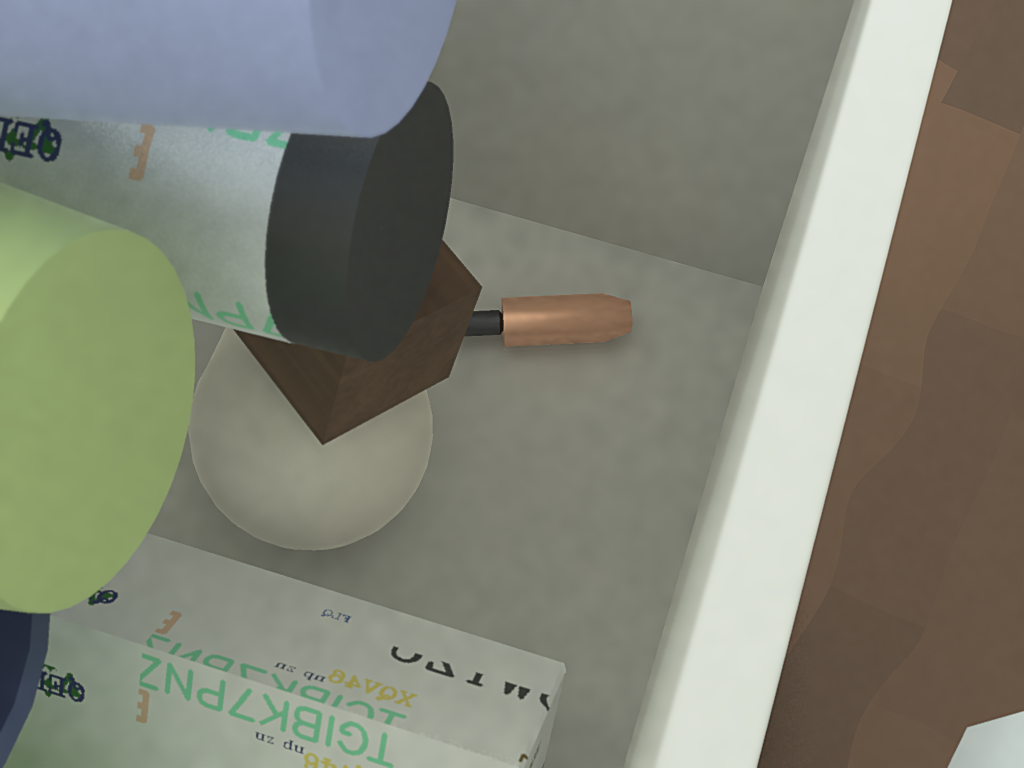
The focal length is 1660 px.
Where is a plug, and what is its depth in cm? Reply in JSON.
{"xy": [555, 319], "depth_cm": 41.3}
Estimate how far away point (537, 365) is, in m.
0.420
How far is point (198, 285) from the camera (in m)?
0.287
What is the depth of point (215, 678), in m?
0.319
